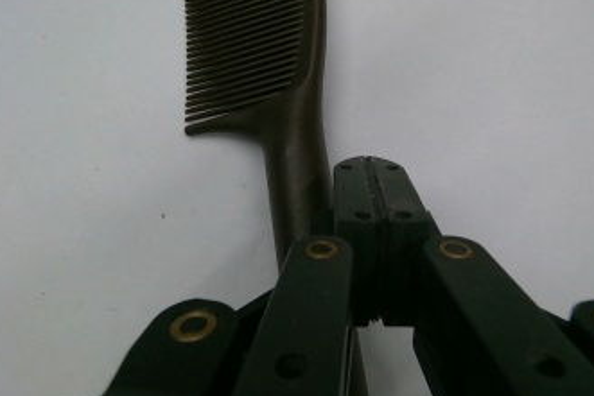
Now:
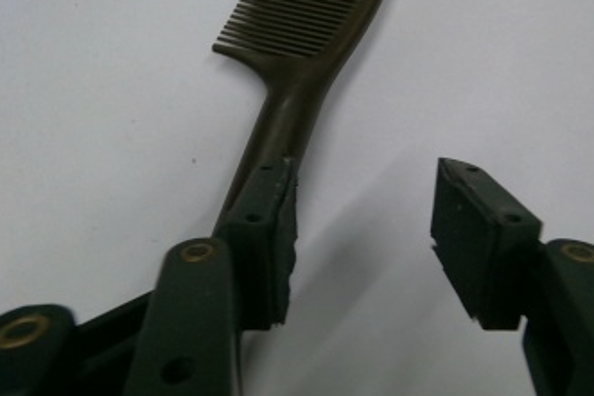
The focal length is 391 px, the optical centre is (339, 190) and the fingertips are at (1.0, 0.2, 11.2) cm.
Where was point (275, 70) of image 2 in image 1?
[259, 120]
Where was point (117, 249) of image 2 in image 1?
[69, 319]
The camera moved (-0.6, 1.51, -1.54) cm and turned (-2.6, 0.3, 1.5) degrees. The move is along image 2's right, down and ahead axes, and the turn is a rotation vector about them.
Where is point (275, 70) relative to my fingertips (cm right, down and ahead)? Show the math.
Match in image 1: (259, 120)
Lens distortion: small
Without the rotation = (259, 120) rotated by (2.6, -0.3, -1.5) degrees = (254, 104)
Shift in y = 104 - 70 = 34 px
Pixels from centre = 104 - 190 = -86 px
Depth = (focal length * move down - pixels from centre * move ahead) / shift = (391 * 1.51 - (-86) * (-1.54)) / 34 = (590.41 - 132.44) / 34 = 457.97 / 34 = 13.5 cm
Right of the camera = (x - centre x) * depth / focal length = (275 - 339) * 13.5 / 391 = -2.2 cm
Down from the camera = (y - centre y) * depth / focal length = (70 - 190) * 13.5 / 391 = -4.1 cm
From the fingertips = (right, down, depth) - fingertips = (-2.2, -4.1, 13.5) - (1.0, 0.2, 11.2) = (-3.2, -4.3, 2.3) cm
If I closed now, would that point be between the fingertips? no
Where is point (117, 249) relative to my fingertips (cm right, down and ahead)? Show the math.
Match in image 1: (69, 319)
Lens distortion: small
Without the rotation = (69, 319) rotated by (2.6, -0.3, -1.5) degrees = (73, 307)
Shift in y = 307 - 249 = 58 px
Pixels from centre = 307 - 190 = 117 px
Depth = (focal length * move down - pixels from centre * move ahead) / shift = (391 * 1.51 - 117 * (-1.54)) / 58 = (590.41 - (-180.18)) / 58 = 770.59 / 58 = 13.3 cm
Right of the camera = (x - centre x) * depth / focal length = (117 - 339) * 13.3 / 391 = -7.6 cm
Down from the camera = (y - centre y) * depth / focal length = (249 - 190) * 13.3 / 391 = 2.0 cm
From the fingertips = (right, down, depth) - fingertips = (-7.6, 2.0, 13.3) - (1.0, 0.2, 11.2) = (-8.6, 1.8, 2.1) cm
If I closed now, would that point be between the fingertips? no
